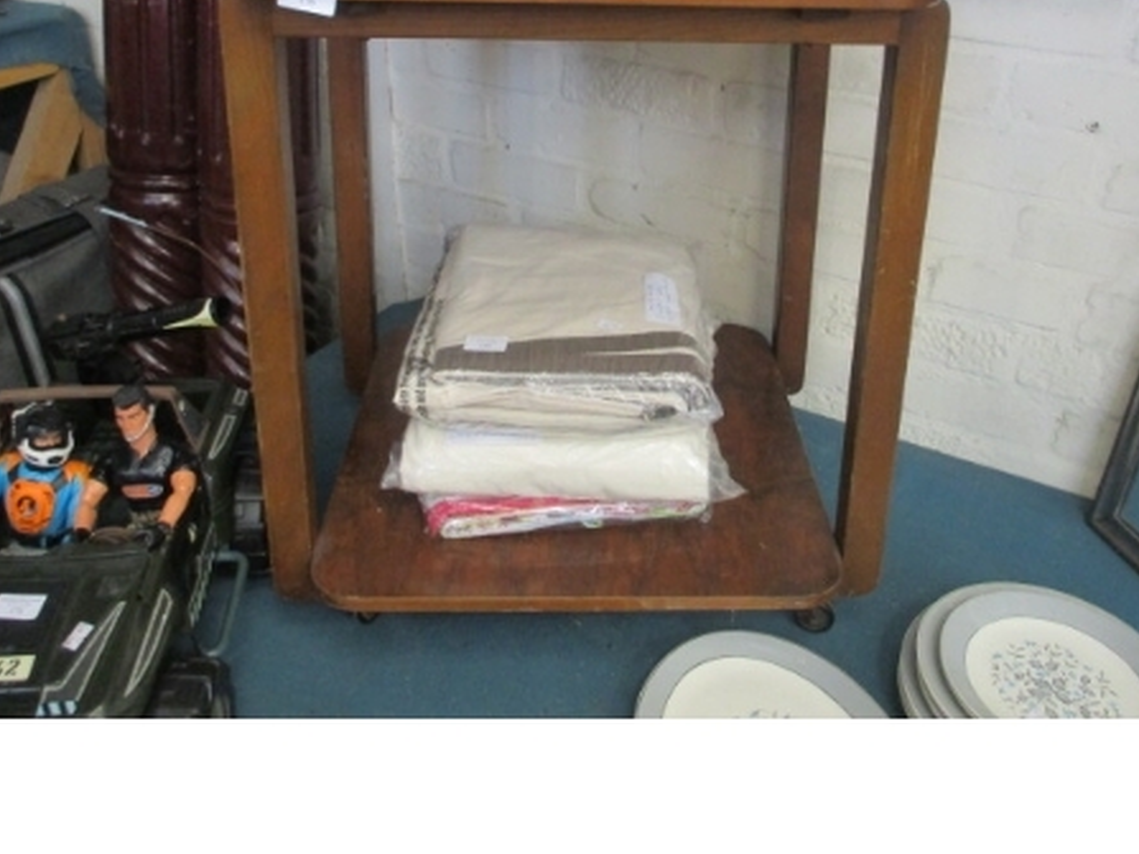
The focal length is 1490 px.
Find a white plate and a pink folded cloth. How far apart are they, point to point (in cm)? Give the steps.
White plate: at (1053, 661), depth ≈ 124.3 cm
Pink folded cloth: at (538, 513), depth ≈ 127.4 cm
Offset in the image plane ≈ 44.8 cm
Depth offset = 127.4 − 124.3 = 3.1 cm
Straight-line distance = √(offset in the image plane² + depth offset²) = √(44.8² + 3.1²) = 44.9 cm
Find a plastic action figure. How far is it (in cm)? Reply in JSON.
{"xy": [141, 472], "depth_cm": 126.0}
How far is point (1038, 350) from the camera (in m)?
1.47
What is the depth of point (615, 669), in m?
1.26
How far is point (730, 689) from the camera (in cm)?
121.5
